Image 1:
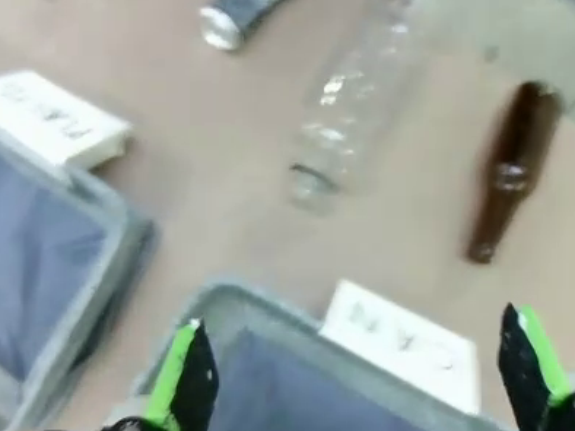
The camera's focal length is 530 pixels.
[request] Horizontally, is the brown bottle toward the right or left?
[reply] right
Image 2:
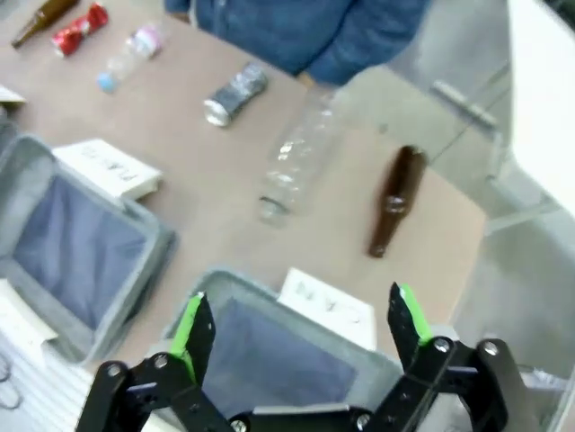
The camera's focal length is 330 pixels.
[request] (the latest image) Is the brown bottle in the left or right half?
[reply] right
